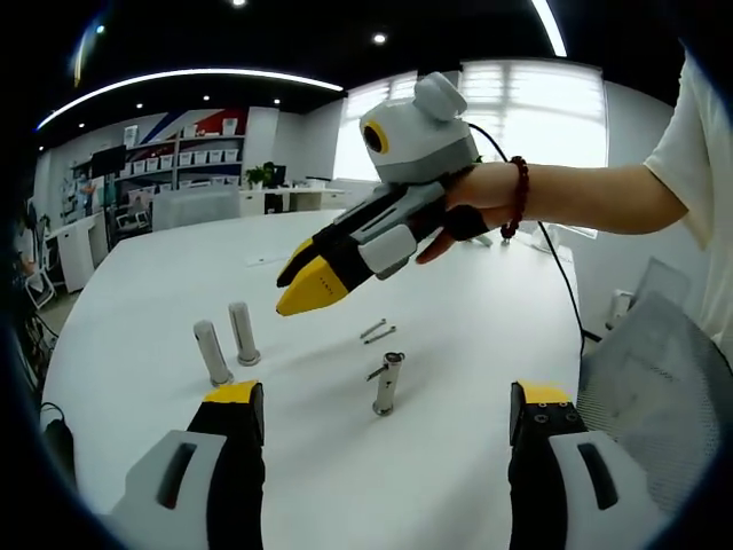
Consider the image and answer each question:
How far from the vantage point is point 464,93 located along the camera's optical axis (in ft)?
6.904

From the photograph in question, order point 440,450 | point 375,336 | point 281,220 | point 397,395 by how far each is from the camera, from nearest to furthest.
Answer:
point 440,450 < point 397,395 < point 375,336 < point 281,220

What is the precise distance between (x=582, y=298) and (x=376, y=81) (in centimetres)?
415.7

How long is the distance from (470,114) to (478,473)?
3008 millimetres

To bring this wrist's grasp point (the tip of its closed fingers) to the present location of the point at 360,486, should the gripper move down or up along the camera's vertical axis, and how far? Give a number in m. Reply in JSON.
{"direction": "down", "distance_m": 0.084}

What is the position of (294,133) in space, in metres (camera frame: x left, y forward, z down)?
(1.993, 4.518, -3.319)

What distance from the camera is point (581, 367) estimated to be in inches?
9.99

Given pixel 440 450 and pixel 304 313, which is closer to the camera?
pixel 440 450

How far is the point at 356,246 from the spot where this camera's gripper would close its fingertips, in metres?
0.088

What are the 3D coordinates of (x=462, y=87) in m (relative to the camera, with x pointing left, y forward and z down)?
(-0.944, 2.094, -2.283)

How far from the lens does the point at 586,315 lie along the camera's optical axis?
170.5 centimetres

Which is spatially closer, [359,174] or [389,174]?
[389,174]

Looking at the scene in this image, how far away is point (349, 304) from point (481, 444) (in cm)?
26.3

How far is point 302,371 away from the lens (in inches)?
8.69

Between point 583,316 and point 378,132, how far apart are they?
256.1 centimetres

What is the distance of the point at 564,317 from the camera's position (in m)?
0.390

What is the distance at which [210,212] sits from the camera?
82.5 centimetres

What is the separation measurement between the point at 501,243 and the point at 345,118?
399.2 cm

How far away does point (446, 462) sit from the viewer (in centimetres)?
14.4

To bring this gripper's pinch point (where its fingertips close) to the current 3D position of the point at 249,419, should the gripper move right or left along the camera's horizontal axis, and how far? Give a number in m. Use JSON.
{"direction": "left", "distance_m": 0.052}

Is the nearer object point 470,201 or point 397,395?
point 470,201

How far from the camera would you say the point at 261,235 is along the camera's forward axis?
2.180ft

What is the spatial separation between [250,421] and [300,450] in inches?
4.20

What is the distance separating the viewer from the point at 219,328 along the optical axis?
0.252 meters

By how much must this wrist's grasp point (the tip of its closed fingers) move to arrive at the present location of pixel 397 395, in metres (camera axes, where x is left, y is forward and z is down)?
(-0.011, 0.094, 0.050)

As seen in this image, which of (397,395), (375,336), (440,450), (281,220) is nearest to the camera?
(440,450)

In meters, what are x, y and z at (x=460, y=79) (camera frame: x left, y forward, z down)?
(-0.939, 2.055, -2.402)
